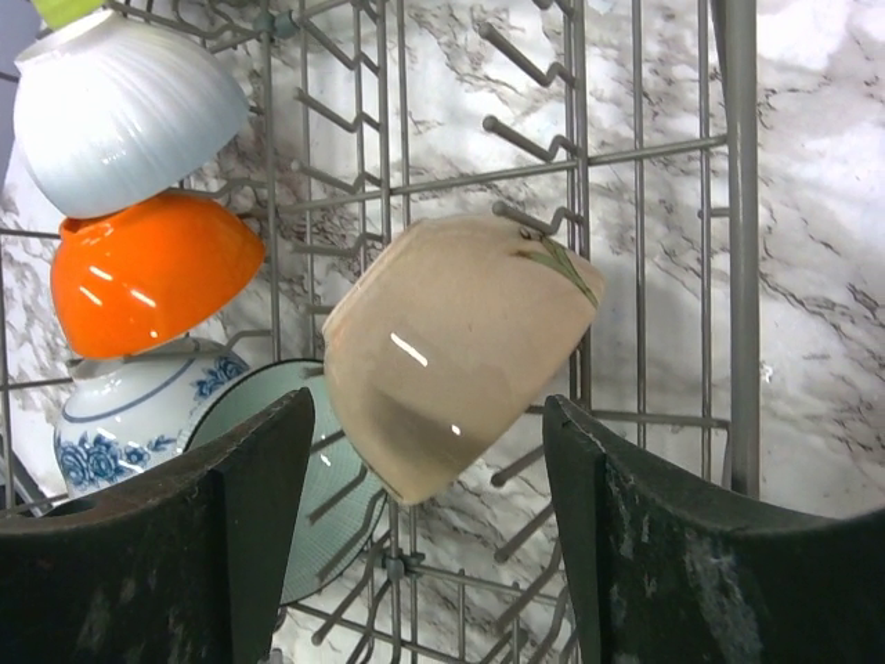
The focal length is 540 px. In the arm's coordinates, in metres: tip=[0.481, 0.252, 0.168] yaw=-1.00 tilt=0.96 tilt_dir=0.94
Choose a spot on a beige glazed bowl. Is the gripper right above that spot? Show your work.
Beige glazed bowl: at (457, 346)
Spot straight below the gripper: (444, 402)
Offset right in the image ≈ 0.004 m
Offset up in the image ≈ 0.017 m
Image right, in the arm's axes = (cos(yaw), sin(yaw)) = (cos(-1.00), sin(-1.00)) = (0.540, -0.841)
Image up, in the arm's axes = (-sin(yaw), cos(yaw)) = (0.841, 0.540)
Move = offset right × image right + offset up × image up = 0.004 × (0.540, -0.841) + 0.017 × (0.841, 0.540) = (0.016, 0.006) m
Target = tip + move = (0.481, 0.252) + (0.016, 0.006) = (0.497, 0.258) m
Distance to move = √(0.016² + 0.006²) = 0.017 m
Lined up (within 0.02 m)? 0.017 < 0.02, so yes
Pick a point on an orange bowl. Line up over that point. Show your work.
Orange bowl: at (152, 270)
Spot straight below the gripper: (444, 402)
Offset right in the image ≈ -0.177 m
Offset up in the image ≈ 0.054 m
Image right, in the arm's axes = (cos(yaw), sin(yaw)) = (cos(-1.00), sin(-1.00)) = (0.540, -0.841)
Image up, in the arm's axes = (-sin(yaw), cos(yaw)) = (0.841, 0.540)
Move = offset right × image right + offset up × image up = -0.177 × (0.540, -0.841) + 0.054 × (0.841, 0.540) = (-0.050, 0.178) m
Target = tip + move = (0.481, 0.252) + (-0.050, 0.178) = (0.431, 0.430) m
Distance to move = √((-0.050)² + 0.178²) = 0.185 m
Lined up already (within 0.02 m)? 0.185 ≥ 0.02, so no
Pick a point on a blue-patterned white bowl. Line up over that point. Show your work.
Blue-patterned white bowl: at (125, 415)
Spot straight below the gripper: (444, 402)
Offset right in the image ≈ -0.190 m
Offset up in the image ≈ -0.017 m
Image right, in the arm's axes = (cos(yaw), sin(yaw)) = (cos(-1.00), sin(-1.00)) = (0.540, -0.841)
Image up, in the arm's axes = (-sin(yaw), cos(yaw)) = (0.841, 0.540)
Move = offset right × image right + offset up × image up = -0.190 × (0.540, -0.841) + (-0.017) × (0.841, 0.540) = (-0.117, 0.151) m
Target = tip + move = (0.481, 0.252) + (-0.117, 0.151) = (0.364, 0.403) m
Distance to move = √((-0.117)² + 0.151²) = 0.191 m
Lined up already (within 0.02 m)? 0.191 ≥ 0.02, so no
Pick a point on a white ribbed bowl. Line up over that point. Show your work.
White ribbed bowl: at (125, 111)
Spot straight below the gripper: (444, 402)
Offset right in the image ≈ -0.169 m
Offset up in the image ≈ 0.125 m
Image right, in the arm's axes = (cos(yaw), sin(yaw)) = (cos(-1.00), sin(-1.00)) = (0.540, -0.841)
Image up, in the arm's axes = (-sin(yaw), cos(yaw)) = (0.841, 0.540)
Move = offset right × image right + offset up × image up = -0.169 × (0.540, -0.841) + 0.125 × (0.841, 0.540) = (0.014, 0.210) m
Target = tip + move = (0.481, 0.252) + (0.014, 0.210) = (0.495, 0.462) m
Distance to move = √(0.014² + 0.210²) = 0.210 m
Lined up already (within 0.02 m)? 0.210 ≥ 0.02, so no
